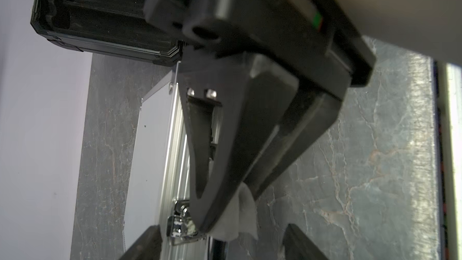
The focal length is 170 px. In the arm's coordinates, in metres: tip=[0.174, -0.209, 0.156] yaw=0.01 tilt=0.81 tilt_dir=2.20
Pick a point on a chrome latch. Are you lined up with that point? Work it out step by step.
Chrome latch: pixel (180, 225)
Going straight down, the gripper lands at: (219, 234)
Error right in the picture ≈ -0.025 m
Error up in the picture ≈ 0.002 m
Picture right, in the arm's axes = (cos(yaw), sin(yaw)) = (cos(0.01), sin(0.01)) = (1.000, 0.010)
Picture up, in the arm's axes = (-sin(yaw), cos(yaw)) = (-0.010, 1.000)
Move = error right × picture right + error up × picture up = -0.025 × (1.000, 0.010) + 0.002 × (-0.010, 1.000) = (-0.025, 0.002) m
Target = tip + move = (0.174, -0.209) + (-0.025, 0.002) = (0.149, -0.207) m
Length of the move = √((-0.025)² + 0.002²) = 0.025 m
Lined up (within 0.02 m)? 0.025 ≥ 0.02, so no
